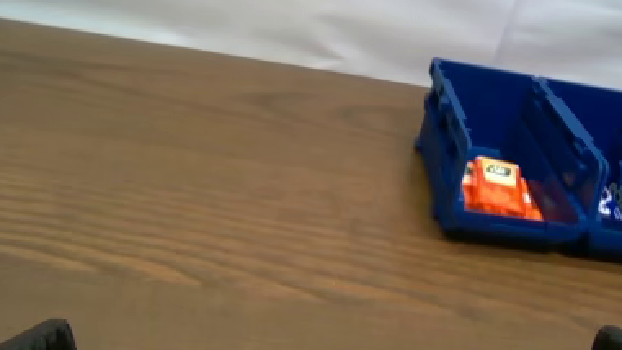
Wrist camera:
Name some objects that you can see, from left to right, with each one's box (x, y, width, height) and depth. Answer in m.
blue plastic bin: [416, 59, 188, 188], 0.487 m
orange snack package: [472, 157, 54, 61], 0.403 m

